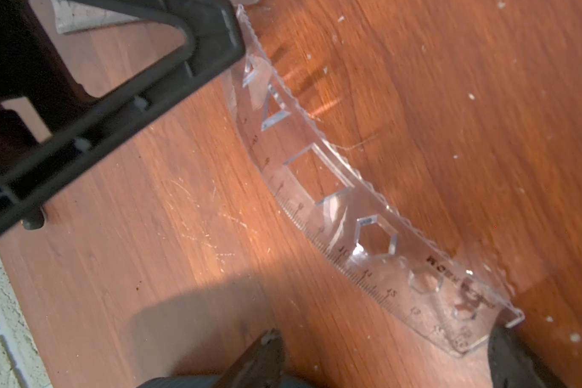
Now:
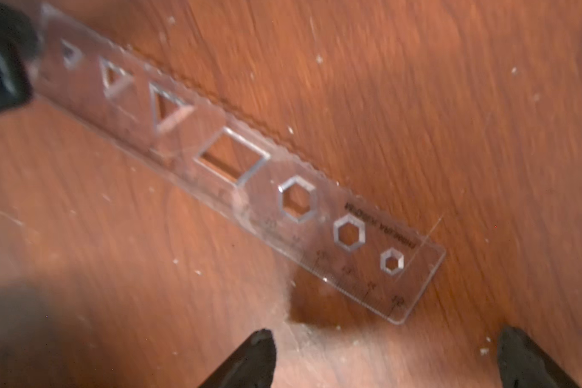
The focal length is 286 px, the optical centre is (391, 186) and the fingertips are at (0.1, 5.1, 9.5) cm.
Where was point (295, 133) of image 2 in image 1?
[477, 98]
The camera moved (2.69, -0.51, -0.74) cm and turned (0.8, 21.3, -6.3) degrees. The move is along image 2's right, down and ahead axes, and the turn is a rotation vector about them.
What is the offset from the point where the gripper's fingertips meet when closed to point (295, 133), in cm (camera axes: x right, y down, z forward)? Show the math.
In image 1: (477, 98)
Lens distortion: small
With the camera's turn undone = (477, 98) rotated by (-0.8, -21.3, 6.3) degrees = (377, 110)
Shift in x = 377 - 295 = 82 px
Pixels from centre = 377 - 391 = -14 px
Depth = (focal length × move right - pixels from centre × move ahead) / shift = (286 × 2.69 - (-14) × (-0.74)) / 82 = (769.34 - 10.36) / 82 = 758.98 / 82 = 9.3 cm
Right of the camera = (x - centre x) × depth / focal length = (295 - 391) × 9.3 / 286 = -3.1 cm
Down from the camera = (y - centre y) × depth / focal length = (133 - 186) × 9.3 / 286 = -1.7 cm
From the fingertips = (right, down, depth) - fingertips = (-3.1, -1.7, 9.3) - (0.1, 5.1, 9.5) = (-3.2, -6.8, -0.2) cm
Between the fingers? no
